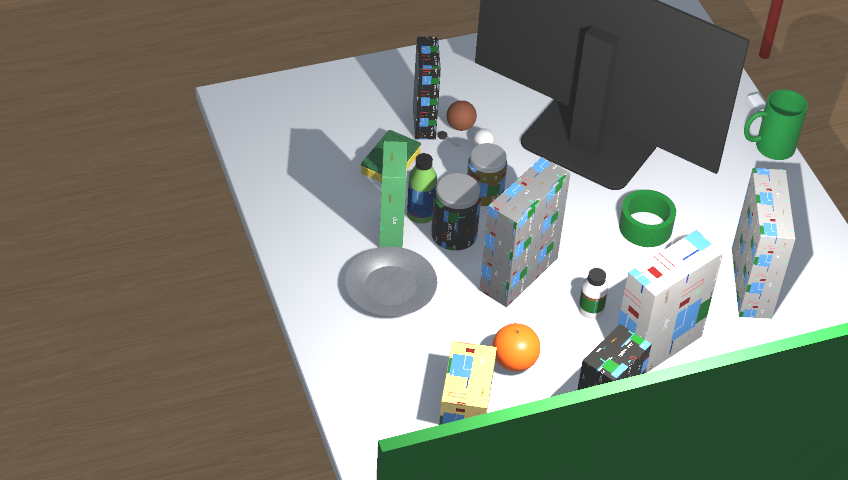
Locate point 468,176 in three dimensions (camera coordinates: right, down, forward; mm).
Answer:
(77, -110, 3112)

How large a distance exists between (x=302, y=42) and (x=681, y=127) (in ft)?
5.29

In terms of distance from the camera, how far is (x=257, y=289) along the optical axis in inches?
158.02

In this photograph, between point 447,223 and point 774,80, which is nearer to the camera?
point 447,223

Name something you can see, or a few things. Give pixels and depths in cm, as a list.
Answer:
- charger (756,103): 341.8 cm
- box (763,243): 294.5 cm

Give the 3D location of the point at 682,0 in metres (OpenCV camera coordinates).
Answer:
(0.526, -0.487, 3.647)

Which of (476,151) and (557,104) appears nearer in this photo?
(476,151)

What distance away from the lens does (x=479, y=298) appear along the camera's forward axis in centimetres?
308.7

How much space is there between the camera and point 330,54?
4549 mm

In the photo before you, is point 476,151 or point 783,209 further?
point 476,151

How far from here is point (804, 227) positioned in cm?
323.5

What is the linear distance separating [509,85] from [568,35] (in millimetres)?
275

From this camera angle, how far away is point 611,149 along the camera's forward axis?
131.22 inches

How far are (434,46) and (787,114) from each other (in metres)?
0.68

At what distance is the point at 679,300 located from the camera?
114.05 inches

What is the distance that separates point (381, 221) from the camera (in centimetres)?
310.3

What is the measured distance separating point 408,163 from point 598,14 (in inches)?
17.49

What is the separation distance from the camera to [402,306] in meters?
3.06
